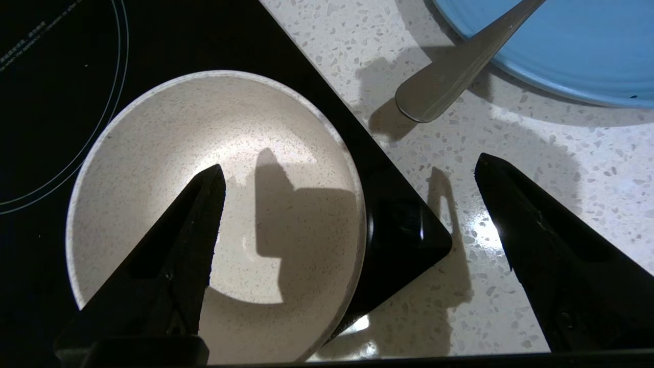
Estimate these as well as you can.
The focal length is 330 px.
what depth is the point at (540, 178) at
I need it in meters. Tell me briefly.
About 0.153 metres.
Please tell me the depth of the point at (453, 128) as seen from the camera. I need it in meters. Tell me briefly.
0.164 metres or so.
Report the depth difference of the point at (464, 235) with respect to the point at (213, 91). I need it in meters. Tell me briefly.
Around 0.022 metres deeper.
